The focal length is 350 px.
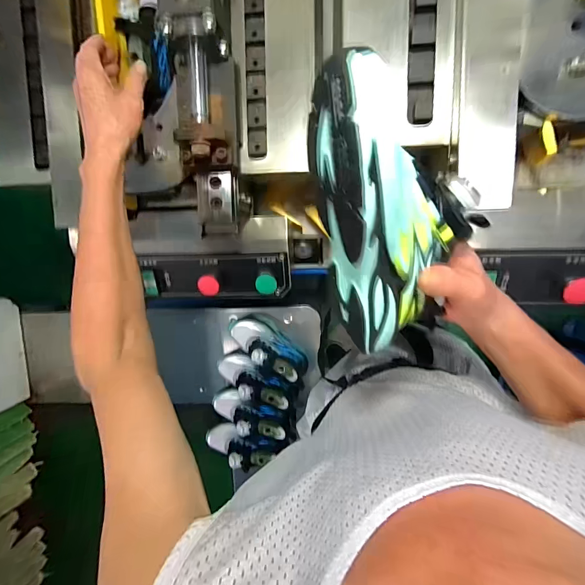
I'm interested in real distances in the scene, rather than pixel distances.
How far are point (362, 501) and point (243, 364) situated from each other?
56.0cm

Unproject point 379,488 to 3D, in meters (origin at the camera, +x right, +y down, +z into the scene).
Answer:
(0.063, 0.142, 0.252)

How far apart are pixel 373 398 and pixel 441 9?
0.458 meters

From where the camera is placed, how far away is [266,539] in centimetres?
25.0

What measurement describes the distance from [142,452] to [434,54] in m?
0.499

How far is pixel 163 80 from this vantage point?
56.0cm

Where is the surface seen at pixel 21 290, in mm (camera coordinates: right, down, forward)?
(-1382, -10, 1772)

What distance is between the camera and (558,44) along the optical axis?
1.195ft

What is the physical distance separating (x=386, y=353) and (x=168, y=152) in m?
0.478

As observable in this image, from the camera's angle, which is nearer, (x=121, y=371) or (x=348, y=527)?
(x=348, y=527)

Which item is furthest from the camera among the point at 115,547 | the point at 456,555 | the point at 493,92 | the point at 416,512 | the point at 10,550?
the point at 10,550

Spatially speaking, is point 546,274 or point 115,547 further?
point 546,274

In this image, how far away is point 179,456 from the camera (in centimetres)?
29.9

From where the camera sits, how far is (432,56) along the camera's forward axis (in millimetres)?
387

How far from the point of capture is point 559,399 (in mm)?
367

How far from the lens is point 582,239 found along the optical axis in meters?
0.475

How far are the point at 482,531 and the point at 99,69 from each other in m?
0.543

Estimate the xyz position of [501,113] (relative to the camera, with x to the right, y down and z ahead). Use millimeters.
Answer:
(217, -185, 361)

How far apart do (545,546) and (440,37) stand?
0.461 metres

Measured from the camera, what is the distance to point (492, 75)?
36.1 centimetres

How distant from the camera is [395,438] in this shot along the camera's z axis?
0.333 metres

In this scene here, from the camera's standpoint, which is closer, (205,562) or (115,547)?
(205,562)

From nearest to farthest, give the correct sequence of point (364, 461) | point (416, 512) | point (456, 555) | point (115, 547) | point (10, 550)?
point (456, 555), point (416, 512), point (115, 547), point (364, 461), point (10, 550)
